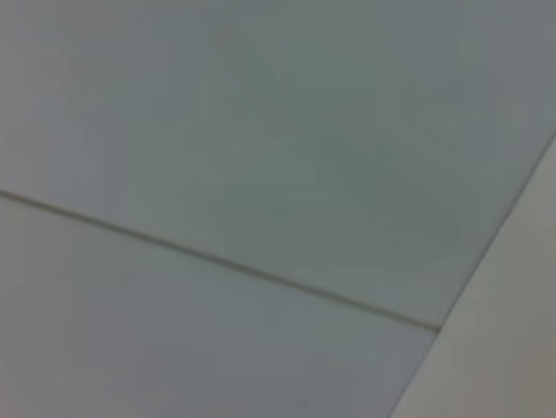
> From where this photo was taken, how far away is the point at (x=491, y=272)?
The camera is 48.4 centimeters from the point at (x=491, y=272).
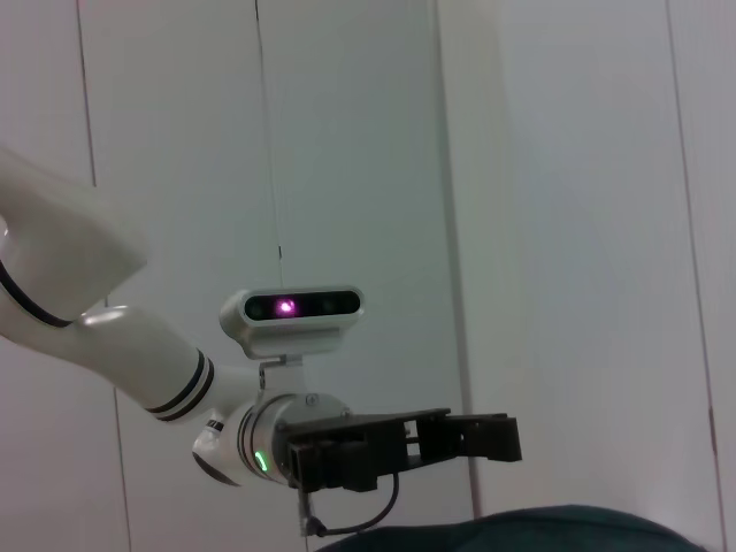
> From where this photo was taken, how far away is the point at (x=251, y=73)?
The camera is 140.3 centimeters from the point at (x=251, y=73).
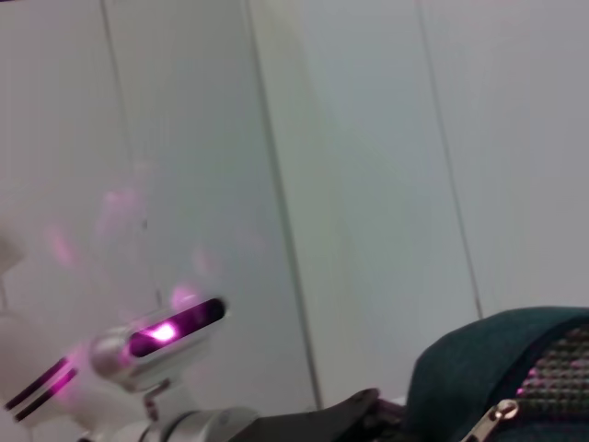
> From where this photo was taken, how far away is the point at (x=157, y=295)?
The camera is 143.5 centimeters from the point at (x=157, y=295).
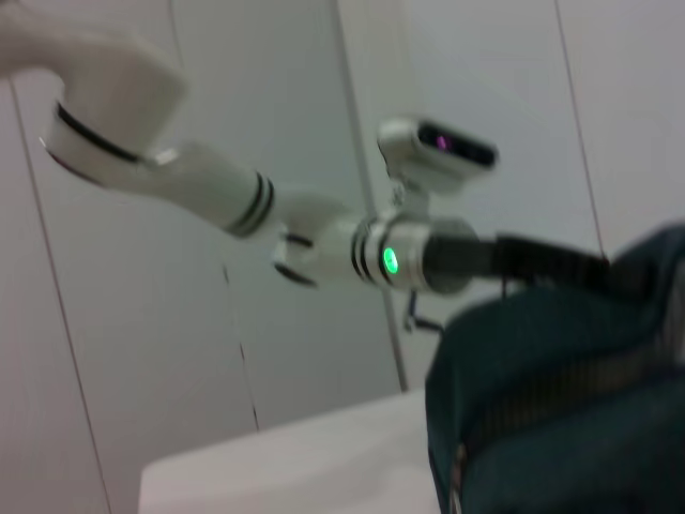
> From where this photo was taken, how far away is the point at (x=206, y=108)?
The camera is 144.6 centimeters from the point at (x=206, y=108).
